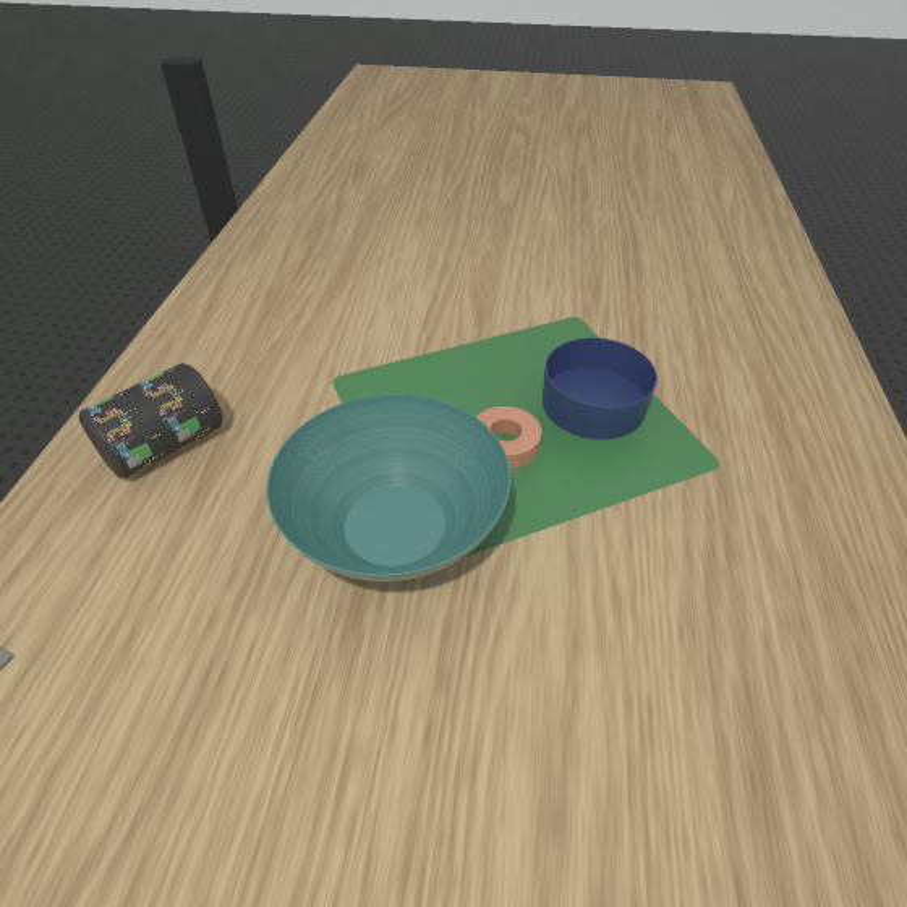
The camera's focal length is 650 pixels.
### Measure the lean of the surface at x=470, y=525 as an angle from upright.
43 deg

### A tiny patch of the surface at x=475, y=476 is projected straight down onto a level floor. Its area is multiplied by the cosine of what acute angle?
50 deg

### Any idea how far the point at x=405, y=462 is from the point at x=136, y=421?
249 millimeters

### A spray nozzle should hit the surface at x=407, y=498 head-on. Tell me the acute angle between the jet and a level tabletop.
90 deg

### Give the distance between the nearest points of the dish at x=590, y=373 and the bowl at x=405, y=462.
113 millimeters

